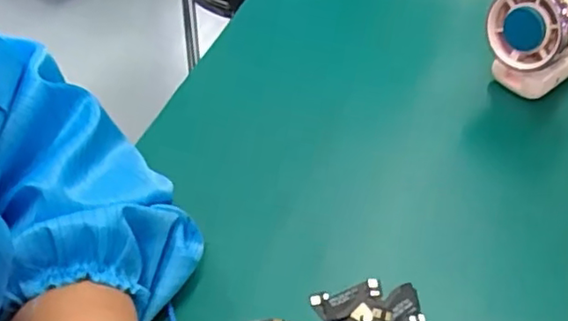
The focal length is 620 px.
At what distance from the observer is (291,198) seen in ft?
2.216

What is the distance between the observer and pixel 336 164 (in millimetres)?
643

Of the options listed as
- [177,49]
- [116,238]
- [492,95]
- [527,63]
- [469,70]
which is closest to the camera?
[116,238]

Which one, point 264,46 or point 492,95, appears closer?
point 492,95

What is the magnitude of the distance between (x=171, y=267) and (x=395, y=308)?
124 mm

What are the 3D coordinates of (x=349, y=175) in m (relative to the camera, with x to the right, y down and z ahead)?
(0.067, 0.016, 0.634)

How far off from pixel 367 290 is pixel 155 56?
1732 millimetres

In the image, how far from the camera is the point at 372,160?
62.8 centimetres

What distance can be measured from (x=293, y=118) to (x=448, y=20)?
176 millimetres

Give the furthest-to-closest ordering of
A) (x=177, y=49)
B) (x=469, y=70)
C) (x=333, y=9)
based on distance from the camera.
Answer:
1. (x=177, y=49)
2. (x=333, y=9)
3. (x=469, y=70)

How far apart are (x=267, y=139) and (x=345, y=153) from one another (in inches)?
3.26

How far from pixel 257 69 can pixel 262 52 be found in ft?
0.062

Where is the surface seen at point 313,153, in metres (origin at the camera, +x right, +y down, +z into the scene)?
(0.031, -0.008, 0.638)

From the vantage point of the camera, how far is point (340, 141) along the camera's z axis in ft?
2.061

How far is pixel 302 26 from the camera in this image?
0.616 metres

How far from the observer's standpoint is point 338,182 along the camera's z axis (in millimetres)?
650

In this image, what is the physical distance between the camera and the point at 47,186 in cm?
28.3

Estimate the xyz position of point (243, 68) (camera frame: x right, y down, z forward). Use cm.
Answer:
(-4.1, -9.3, 62.5)

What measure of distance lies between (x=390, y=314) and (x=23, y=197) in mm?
196

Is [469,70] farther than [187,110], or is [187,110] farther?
[187,110]

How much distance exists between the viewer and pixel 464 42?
22.13 inches

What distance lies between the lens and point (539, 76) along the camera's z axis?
435 millimetres
